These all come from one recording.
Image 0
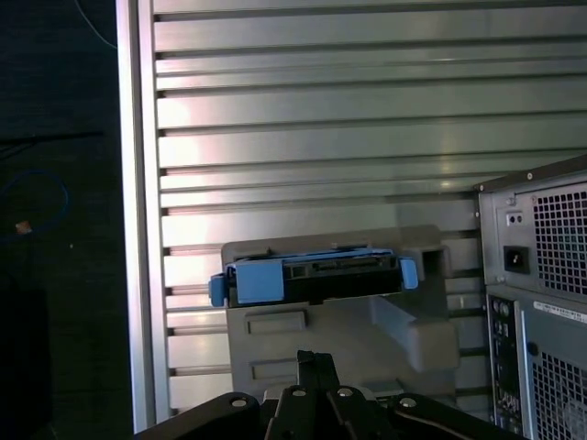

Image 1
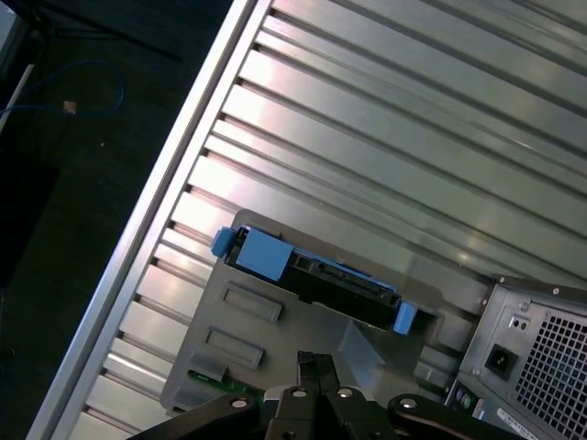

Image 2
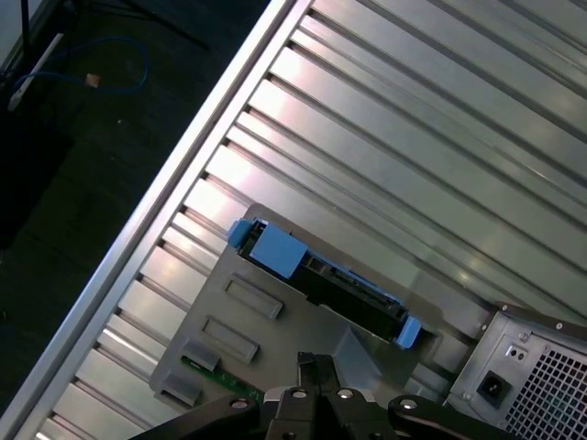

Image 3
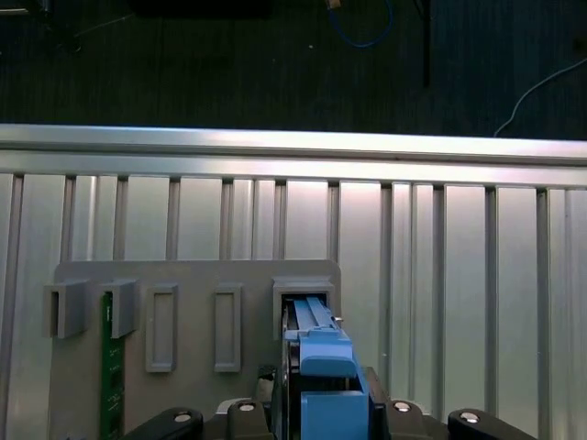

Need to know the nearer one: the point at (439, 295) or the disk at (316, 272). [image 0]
disk at (316, 272)
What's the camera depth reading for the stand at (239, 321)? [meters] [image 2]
0.345
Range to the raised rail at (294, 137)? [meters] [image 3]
0.274
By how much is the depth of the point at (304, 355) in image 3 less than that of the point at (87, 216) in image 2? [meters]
1.082
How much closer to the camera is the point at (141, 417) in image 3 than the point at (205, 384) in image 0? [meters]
0.103
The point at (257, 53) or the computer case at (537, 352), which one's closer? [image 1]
computer case at (537, 352)
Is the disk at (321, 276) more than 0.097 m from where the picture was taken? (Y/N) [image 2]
Y
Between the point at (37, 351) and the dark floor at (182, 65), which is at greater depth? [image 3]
dark floor at (182, 65)
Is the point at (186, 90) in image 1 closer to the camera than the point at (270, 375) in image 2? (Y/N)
N
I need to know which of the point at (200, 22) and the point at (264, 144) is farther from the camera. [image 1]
point at (200, 22)
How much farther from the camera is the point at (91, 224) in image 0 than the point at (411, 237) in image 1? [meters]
0.826
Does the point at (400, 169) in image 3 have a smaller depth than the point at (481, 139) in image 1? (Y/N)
Y
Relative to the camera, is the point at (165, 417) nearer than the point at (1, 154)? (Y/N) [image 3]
Y
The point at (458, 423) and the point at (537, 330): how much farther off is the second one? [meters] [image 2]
0.208
